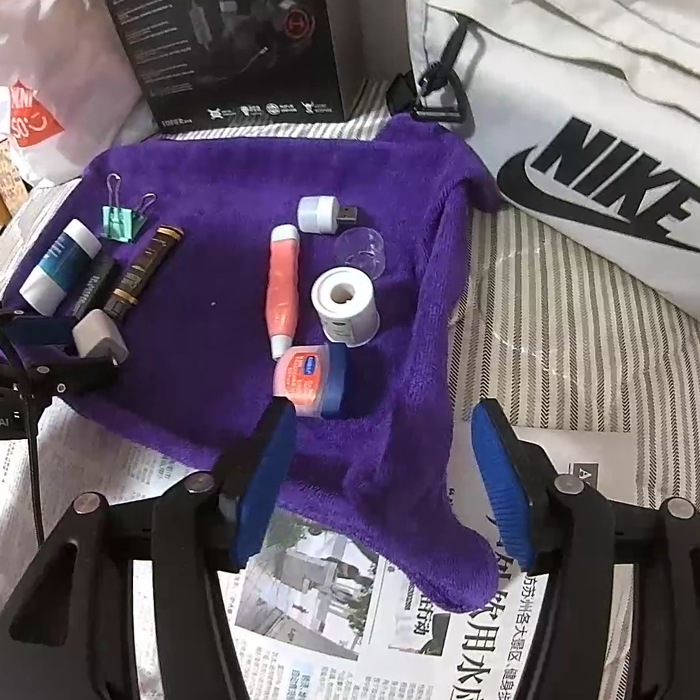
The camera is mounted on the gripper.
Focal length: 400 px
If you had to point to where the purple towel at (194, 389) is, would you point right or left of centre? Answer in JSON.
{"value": "left"}
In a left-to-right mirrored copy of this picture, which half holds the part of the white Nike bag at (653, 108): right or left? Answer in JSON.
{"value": "left"}
